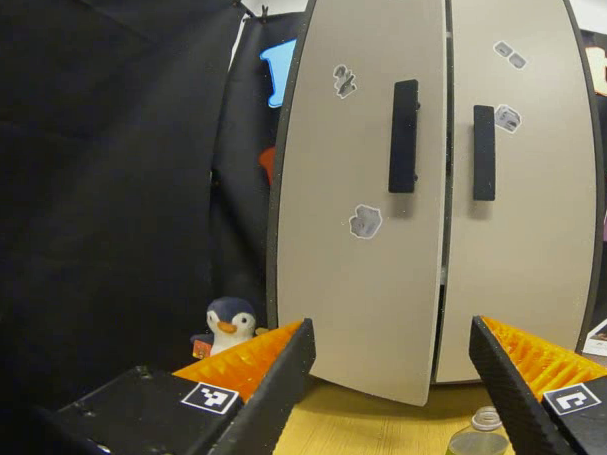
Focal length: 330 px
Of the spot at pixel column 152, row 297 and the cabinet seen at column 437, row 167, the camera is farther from the spot at pixel column 152, row 297.
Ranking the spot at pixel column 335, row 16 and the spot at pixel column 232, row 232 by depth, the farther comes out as the spot at pixel column 232, row 232.
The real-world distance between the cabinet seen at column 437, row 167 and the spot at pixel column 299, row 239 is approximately 22.4cm.
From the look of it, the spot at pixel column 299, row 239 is 46.6cm from the camera.
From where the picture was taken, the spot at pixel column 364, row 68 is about 39.2cm away.
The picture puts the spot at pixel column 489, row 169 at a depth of 32.5cm.
